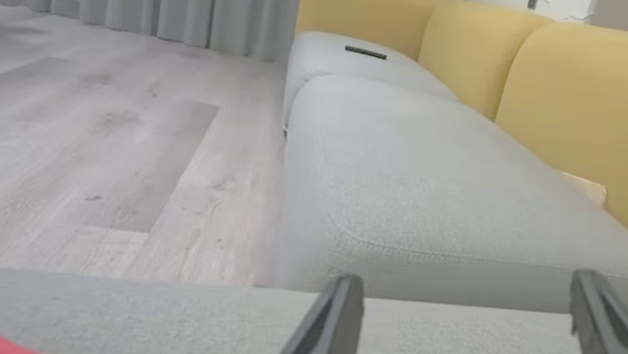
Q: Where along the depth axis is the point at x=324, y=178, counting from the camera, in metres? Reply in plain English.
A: From the viewpoint of this photo, the point at x=324, y=178 is 0.822 metres away.
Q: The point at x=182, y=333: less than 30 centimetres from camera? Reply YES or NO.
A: NO
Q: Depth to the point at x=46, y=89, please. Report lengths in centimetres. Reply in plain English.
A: Seen from the camera, the point at x=46, y=89 lies at a depth of 216.8 centimetres.
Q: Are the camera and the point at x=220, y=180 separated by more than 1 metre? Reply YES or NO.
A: YES
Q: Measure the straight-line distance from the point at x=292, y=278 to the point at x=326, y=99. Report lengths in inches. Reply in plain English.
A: distance from the point at x=292, y=278 to the point at x=326, y=99 is roughly 26.1 inches
